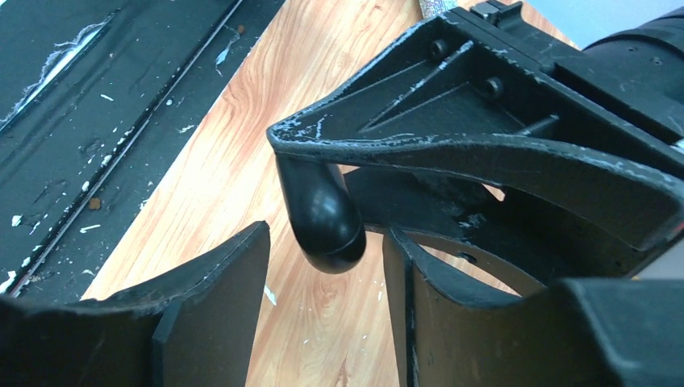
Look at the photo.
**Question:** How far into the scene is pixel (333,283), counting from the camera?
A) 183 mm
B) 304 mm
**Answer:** B

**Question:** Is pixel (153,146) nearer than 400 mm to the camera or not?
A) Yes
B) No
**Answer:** A

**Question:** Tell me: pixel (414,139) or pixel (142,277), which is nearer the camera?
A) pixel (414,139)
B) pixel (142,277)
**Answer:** A

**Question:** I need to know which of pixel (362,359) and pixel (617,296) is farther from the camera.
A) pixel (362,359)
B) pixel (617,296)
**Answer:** A

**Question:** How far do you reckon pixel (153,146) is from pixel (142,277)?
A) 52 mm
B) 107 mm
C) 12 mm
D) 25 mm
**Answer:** B

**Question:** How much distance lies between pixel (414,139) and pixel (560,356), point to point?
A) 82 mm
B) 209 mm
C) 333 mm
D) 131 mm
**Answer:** A

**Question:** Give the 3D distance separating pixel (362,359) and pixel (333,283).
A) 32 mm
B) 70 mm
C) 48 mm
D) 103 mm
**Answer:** B

